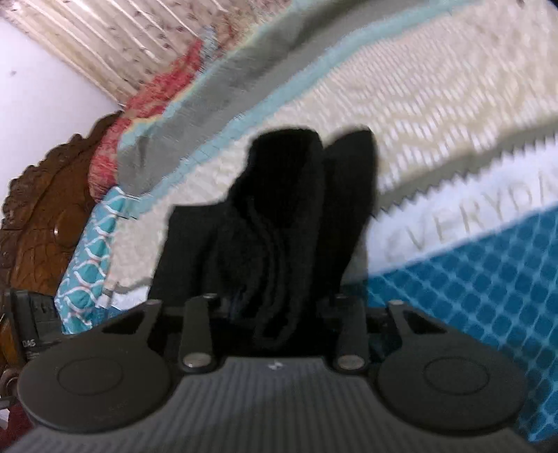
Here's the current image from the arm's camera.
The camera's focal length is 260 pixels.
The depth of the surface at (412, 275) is 161 millimeters.
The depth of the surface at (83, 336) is 56 millimeters.
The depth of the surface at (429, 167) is 182 millimeters.
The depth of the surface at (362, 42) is 358 millimeters.
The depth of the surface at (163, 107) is 936 millimeters.
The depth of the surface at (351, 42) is 383 millimeters.
